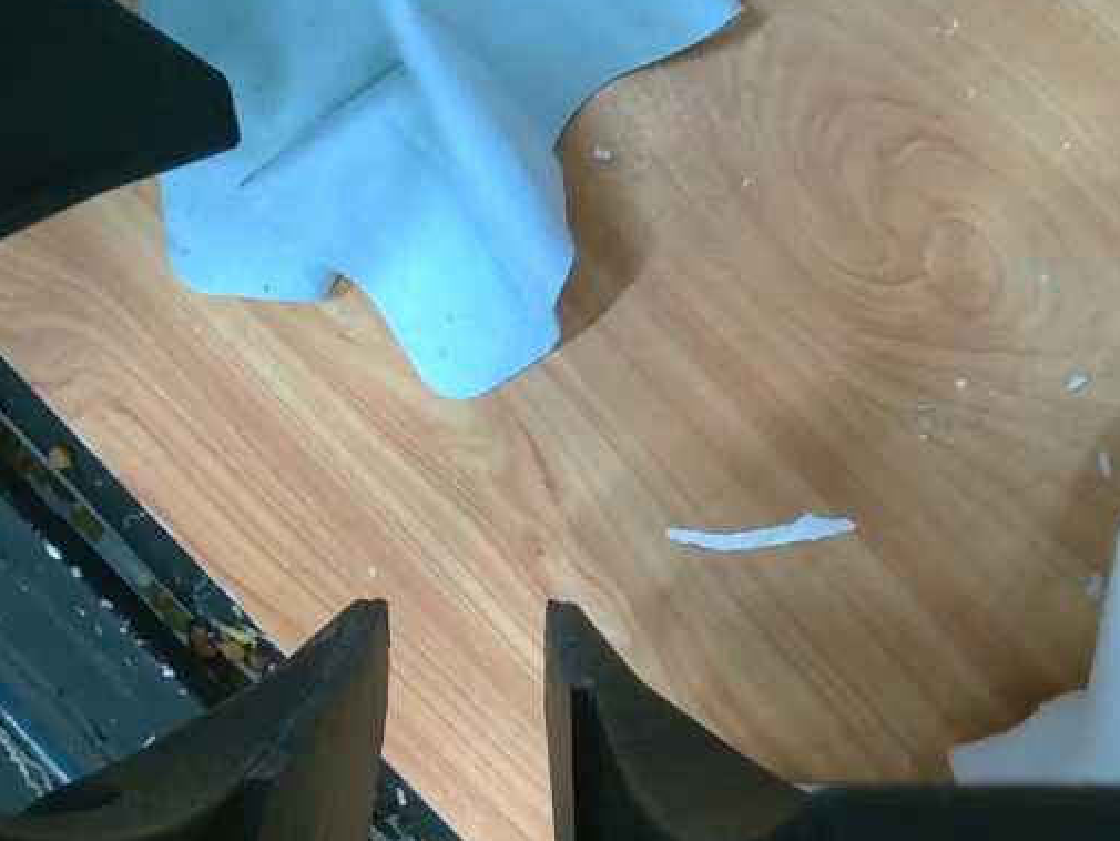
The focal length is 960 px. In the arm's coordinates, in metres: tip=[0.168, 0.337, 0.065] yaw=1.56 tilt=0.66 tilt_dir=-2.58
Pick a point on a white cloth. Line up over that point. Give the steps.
White cloth: pixel (415, 78)
Where the gripper would land: (565, 526)
Gap right in the picture ≈ -0.027 m
Gap up in the picture ≈ 0.083 m
Picture right, in the arm's axes = (cos(yaw), sin(yaw)) = (cos(1.56), sin(1.56)) = (0.011, 1.000)
Picture up, in the arm's axes = (-sin(yaw), cos(yaw)) = (-1.000, 0.011)
Move = gap right * picture right + gap up * picture up = -0.027 * (0.011, 1.000) + 0.083 * (-1.000, 0.011) = (-0.083, -0.026) m
Goal = tip + move = (0.168, 0.337) + (-0.083, -0.026) = (0.085, 0.311) m
Distance to move = sqrt((-0.083)^2 + (-0.026)^2) = 0.087 m
Already lined up (within 0.02 m)? 0.087 >= 0.02, so no
